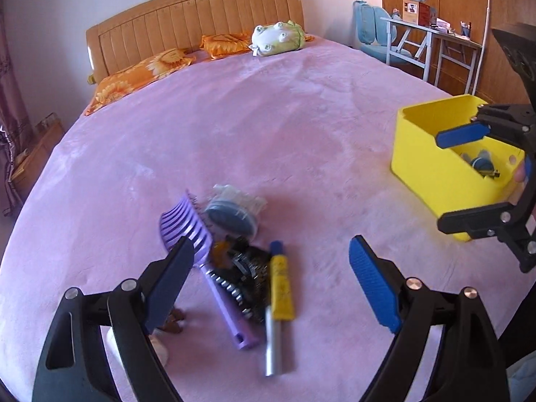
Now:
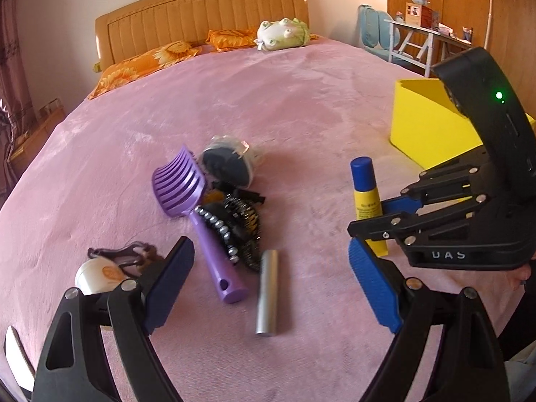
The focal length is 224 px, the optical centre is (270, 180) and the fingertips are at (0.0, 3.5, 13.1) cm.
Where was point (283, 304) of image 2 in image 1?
[287, 348]
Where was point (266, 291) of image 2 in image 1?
[272, 339]
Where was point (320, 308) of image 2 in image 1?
[320, 352]
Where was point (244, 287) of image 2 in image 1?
[256, 338]
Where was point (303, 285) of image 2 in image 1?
[306, 334]
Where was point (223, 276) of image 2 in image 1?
[239, 330]
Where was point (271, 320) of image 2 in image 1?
[277, 363]
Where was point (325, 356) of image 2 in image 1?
[324, 389]
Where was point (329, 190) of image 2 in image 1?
[330, 239]
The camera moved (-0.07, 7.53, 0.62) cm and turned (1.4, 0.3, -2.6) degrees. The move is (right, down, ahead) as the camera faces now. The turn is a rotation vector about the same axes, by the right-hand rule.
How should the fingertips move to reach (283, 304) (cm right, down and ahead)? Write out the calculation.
Same point in image 1: (287, 348)
Lens distortion: too large to triangulate
Depth by eye ~ 17.3 cm
Right of the camera ~ 1.1 cm
Down from the camera ~ 10.8 cm
Offset = (right, down, depth) - fingertips = (1.1, 10.8, 17.3) - (0.0, 3.5, 13.1) = (1.1, 7.3, 4.2) cm
Between the fingers? no
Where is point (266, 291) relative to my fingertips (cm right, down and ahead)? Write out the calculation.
Same point in image 1: (272, 339)
Lens distortion: too large to triangulate
Depth by eye ~ 17.7 cm
Right of the camera ~ -0.4 cm
Down from the camera ~ 9.6 cm
Offset = (right, down, depth) - fingertips = (-0.4, 9.6, 17.7) - (0.0, 3.5, 13.1) = (-0.4, 6.1, 4.6) cm
Between the fingers? no
